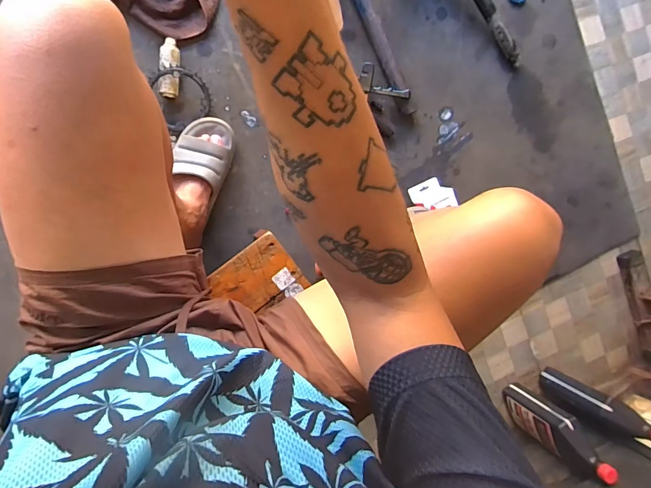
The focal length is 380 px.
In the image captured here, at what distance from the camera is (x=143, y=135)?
0.39 metres

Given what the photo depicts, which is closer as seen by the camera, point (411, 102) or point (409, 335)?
point (409, 335)

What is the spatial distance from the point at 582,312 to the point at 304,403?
92.2 centimetres

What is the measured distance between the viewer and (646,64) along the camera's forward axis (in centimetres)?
103.8

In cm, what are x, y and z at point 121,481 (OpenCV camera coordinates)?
(-11.8, 13.6, 22.1)

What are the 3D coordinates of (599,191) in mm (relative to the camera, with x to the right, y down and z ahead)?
(719, -140, 1020)

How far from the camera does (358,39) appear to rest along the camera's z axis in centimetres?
89.5

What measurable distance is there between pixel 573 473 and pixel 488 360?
0.886 feet

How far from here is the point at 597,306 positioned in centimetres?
103.5

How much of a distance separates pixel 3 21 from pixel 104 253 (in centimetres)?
22.0

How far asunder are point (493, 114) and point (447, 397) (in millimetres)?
898

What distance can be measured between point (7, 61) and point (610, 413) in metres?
1.17

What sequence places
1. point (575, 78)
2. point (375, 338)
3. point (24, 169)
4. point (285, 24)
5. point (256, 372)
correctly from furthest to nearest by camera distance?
point (575, 78) → point (256, 372) → point (24, 169) → point (375, 338) → point (285, 24)

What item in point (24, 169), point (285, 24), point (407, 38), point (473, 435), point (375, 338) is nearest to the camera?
point (285, 24)

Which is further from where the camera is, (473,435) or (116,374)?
(116,374)

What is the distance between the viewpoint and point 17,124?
0.33 meters

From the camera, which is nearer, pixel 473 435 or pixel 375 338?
pixel 473 435

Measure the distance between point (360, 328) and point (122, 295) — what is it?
28.6 centimetres

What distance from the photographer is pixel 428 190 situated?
91.7cm

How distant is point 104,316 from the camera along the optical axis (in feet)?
1.37

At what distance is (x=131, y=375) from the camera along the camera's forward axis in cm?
36.7

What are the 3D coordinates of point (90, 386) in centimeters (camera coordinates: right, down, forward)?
(-20.9, 12.6, 33.6)

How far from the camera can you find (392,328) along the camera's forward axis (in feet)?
0.87
